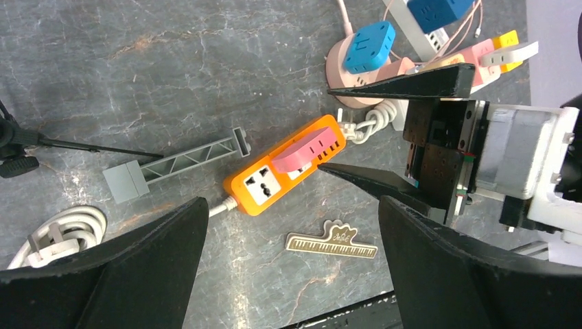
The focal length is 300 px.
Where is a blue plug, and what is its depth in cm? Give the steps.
Position in the image: (373, 41)
Opposite edges: (360, 72), (380, 21)
Apparent size = √((380 - 360)² + (72 - 21)²) = 55 px
Actual size ≈ 6.9 cm
Distance = focal length · actual size / apparent size = 300 · 6.9 / 55 = 37.6 cm
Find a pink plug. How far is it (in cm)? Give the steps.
Position in the image: (318, 140)
Opposite edges: (274, 167), (334, 134)
Apparent size = √((334 - 274)² + (167 - 134)²) = 68 px
Actual size ≈ 7.1 cm
Distance = focal length · actual size / apparent size = 300 · 7.1 / 68 = 31.3 cm
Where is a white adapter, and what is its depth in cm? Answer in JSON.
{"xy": [427, 44], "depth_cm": 48.3}
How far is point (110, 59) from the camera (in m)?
0.29
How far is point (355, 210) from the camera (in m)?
0.43
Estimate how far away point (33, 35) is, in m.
0.26
